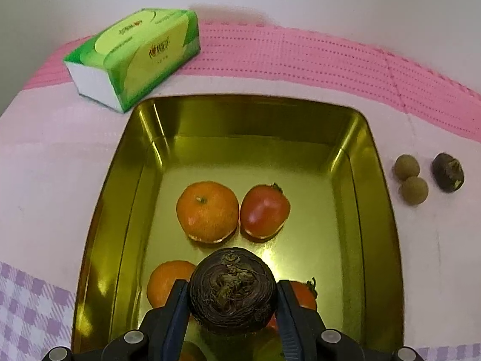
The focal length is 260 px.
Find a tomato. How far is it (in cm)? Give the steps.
Location: (264, 213)
Edge pixels: (264, 184), (264, 239)
Size in the image = 239 - 184 = 55 px
Real size ≈ 3.5 cm
Depth = focal length * real size / size in the image = 260 * 3.5 / 55 = 16.5 cm
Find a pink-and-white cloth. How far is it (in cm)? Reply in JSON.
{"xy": [25, 204], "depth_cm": 19.7}
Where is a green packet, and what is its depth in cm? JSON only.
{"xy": [119, 65], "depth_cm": 19.3}
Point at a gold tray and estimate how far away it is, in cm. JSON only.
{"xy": [318, 150], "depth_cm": 20.8}
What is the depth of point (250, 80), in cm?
25.2
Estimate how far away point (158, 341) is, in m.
0.075
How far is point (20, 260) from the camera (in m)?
0.174
